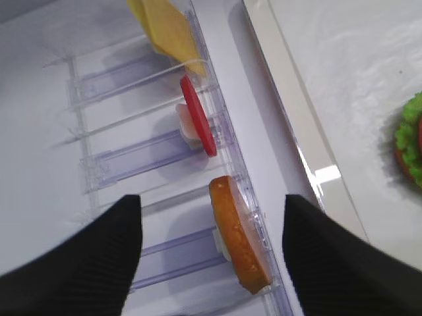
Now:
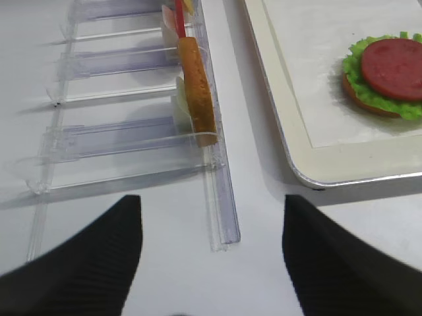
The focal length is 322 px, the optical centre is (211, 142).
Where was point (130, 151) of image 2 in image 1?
[180, 274]
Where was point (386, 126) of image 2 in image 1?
out of view
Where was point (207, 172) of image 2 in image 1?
[266, 295]
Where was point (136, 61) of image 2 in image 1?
[158, 153]
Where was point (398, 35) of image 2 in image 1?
out of view
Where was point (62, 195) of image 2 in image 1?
out of view
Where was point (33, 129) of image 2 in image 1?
hidden
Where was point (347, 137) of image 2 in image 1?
[410, 230]
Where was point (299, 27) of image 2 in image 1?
[332, 72]
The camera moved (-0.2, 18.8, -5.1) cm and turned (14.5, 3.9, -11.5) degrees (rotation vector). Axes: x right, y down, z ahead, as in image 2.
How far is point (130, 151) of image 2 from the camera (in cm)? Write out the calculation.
Match in image 1: (180, 274)
Lens distortion: small
With the camera's turn undone = (180, 274) rotated by (-14.5, -3.9, 11.5) degrees = (112, 371)
Parallax in y = 371 - 151 = 220 px
Pixels from centre = 371 - 142 = 229 px
Depth = (focal length × move down - pixels from centre × move ahead) / parallax = (322 × 18.8 - 229 × (-5.1)) / 220 = (6053.6 - (-1167.9)) / 220 = 7221.5 / 220 = 32.8 cm
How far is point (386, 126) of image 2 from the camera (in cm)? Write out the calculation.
Match in image 1: out of view, so can't triangulate
Estimated depth ≈ 32.7 cm
